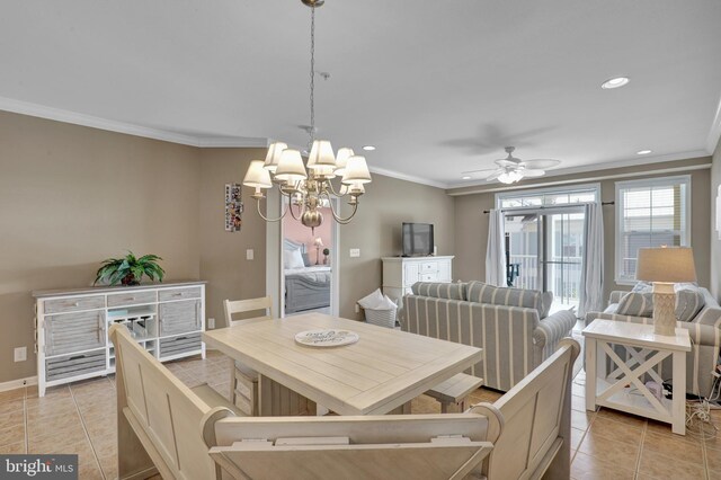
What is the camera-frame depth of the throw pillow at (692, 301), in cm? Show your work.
Edge pixels: (690, 285), (690, 321)
Physical span across the line of sight ≈ 30.3 cm
Span in pixels = 321 − 285 = 36 px
Focal length ≈ 350 px
Depth = focal length × physical span ÷ span in pixels = 350 × 30.3 ÷ 36 = 294.6 cm
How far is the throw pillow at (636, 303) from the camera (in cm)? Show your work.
Edge pixels: (618, 304), (653, 304)
Physical span across the line of sight ≈ 30.8 cm
Span in pixels = 653 − 618 = 35 px
Depth = focal length × physical span ÷ span in pixels = 350 × 30.8 ÷ 35 = 308.0 cm
